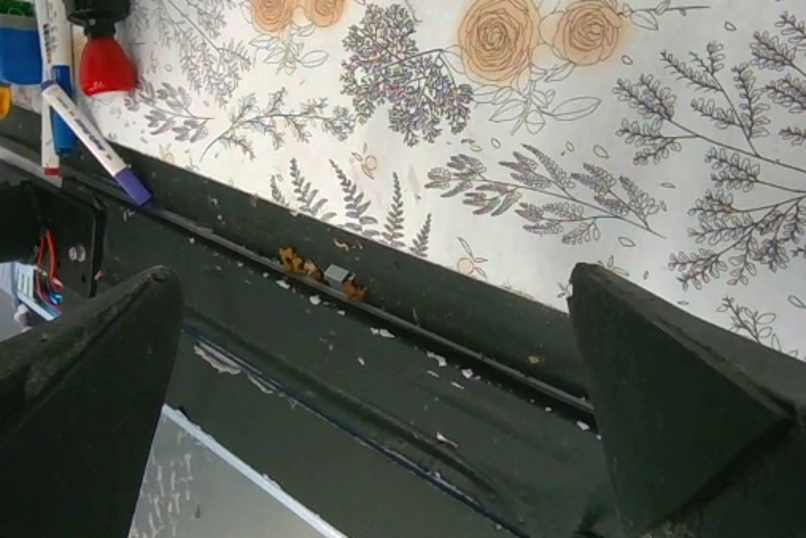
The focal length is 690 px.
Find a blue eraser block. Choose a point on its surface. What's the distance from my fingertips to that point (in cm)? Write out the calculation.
Where the fingertips would meet: pixel (374, 280), depth ≈ 14.9 cm
Blue eraser block: pixel (13, 43), depth ≈ 52.7 cm
Ahead = object depth − fingertip depth = 52.7 − 14.9 = 37.8 cm
Right of the fingertips ≈ -28.1 cm
Down from the fingertips ≈ -13.6 cm
Straight-line distance = √(ahead² + right² + down²) = √(37.8² + (-28.1)² + (-13.6)²) = 49.0 cm
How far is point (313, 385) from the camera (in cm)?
38.3
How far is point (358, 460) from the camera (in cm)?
36.0
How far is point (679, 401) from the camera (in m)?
0.096
